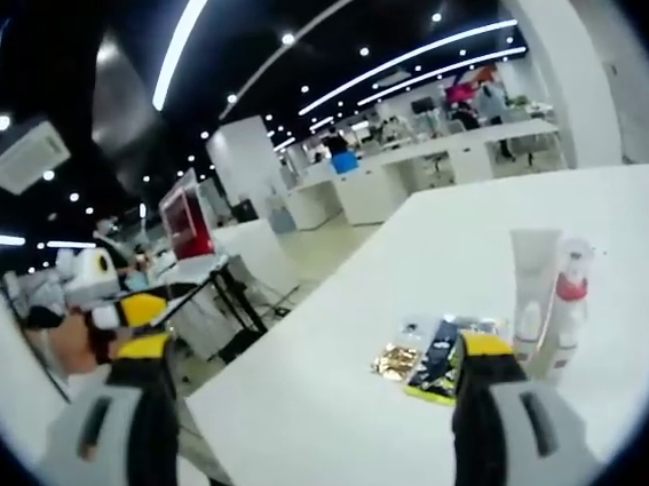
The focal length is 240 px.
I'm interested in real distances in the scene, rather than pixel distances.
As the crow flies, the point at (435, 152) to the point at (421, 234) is one hundred eighty-three centimetres.
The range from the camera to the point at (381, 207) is two hundred seventy-seven centimetres.
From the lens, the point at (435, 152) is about two hundred seven centimetres away.
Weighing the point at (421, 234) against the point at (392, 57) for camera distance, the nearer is the point at (421, 234).
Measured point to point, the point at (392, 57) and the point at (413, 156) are three hundred ten centimetres apart.
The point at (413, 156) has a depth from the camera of two hundred thirty-three centimetres.
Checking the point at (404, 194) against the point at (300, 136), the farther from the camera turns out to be the point at (300, 136).
